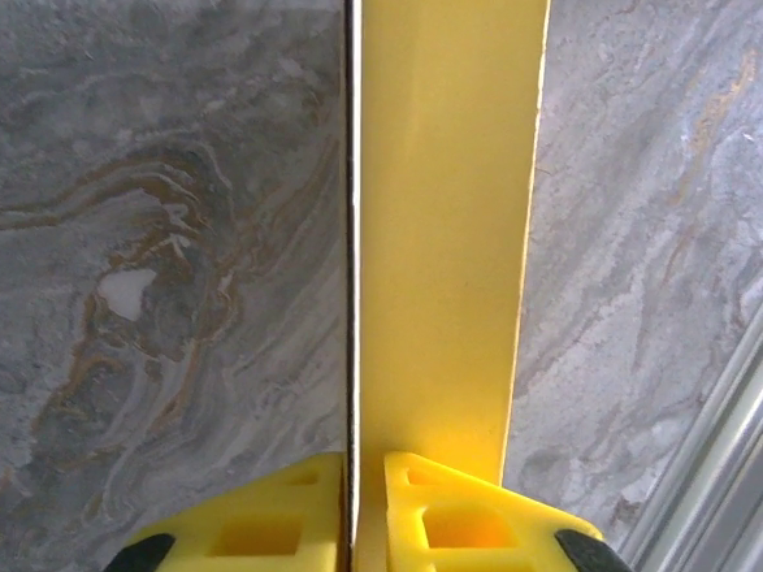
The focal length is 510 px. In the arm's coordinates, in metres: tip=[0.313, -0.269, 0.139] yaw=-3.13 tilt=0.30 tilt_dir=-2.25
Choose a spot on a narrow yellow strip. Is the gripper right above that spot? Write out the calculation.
Narrow yellow strip: at (452, 47)
Spot straight below the gripper: (360, 481)
Offset right in the image ≈ 0.013 m
Offset up in the image ≈ 0.073 m
Image right, in the arm's axes = (cos(yaw), sin(yaw)) = (cos(-3.13), sin(-3.13)) = (-1.000, -0.012)
Image up, in the arm's axes = (-sin(yaw), cos(yaw)) = (0.012, -1.000)
Move = offset right × image right + offset up × image up = 0.013 × (-1.000, -0.012) + 0.073 × (0.012, -1.000) = (-0.012, -0.073) m
New position = tip + move = (0.313, -0.269) + (-0.012, -0.073) = (0.301, -0.342) m
Distance to move = √((-0.012)² + (-0.073)²) = 0.074 m
Lined up (within 0.02 m)? 0.074 ≥ 0.02, so no
